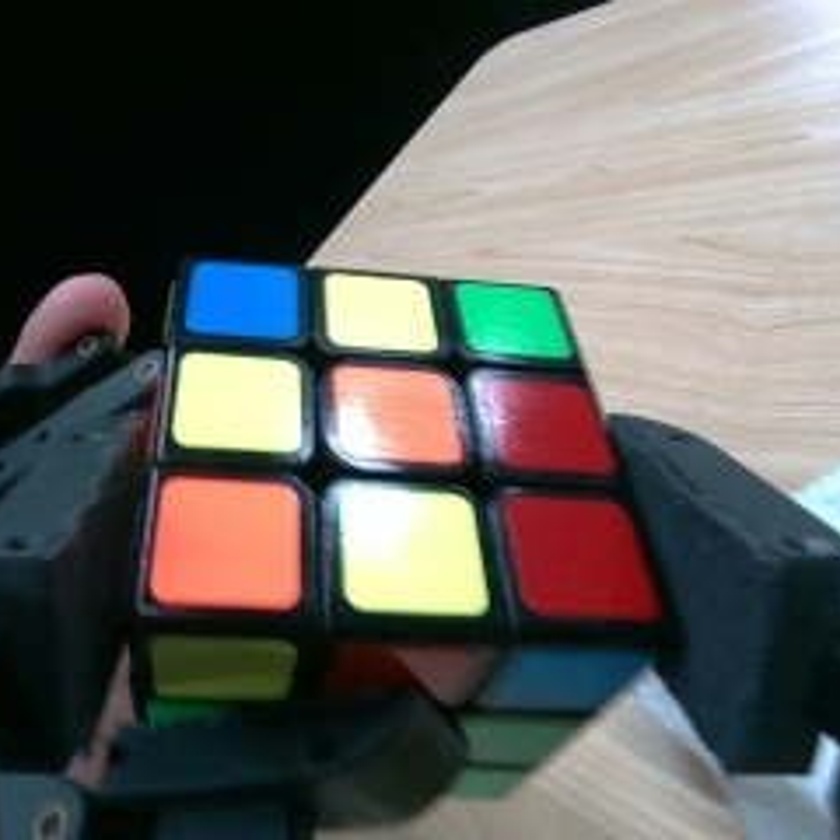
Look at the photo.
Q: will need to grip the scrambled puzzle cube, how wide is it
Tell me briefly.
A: Just about 5.4 cm.
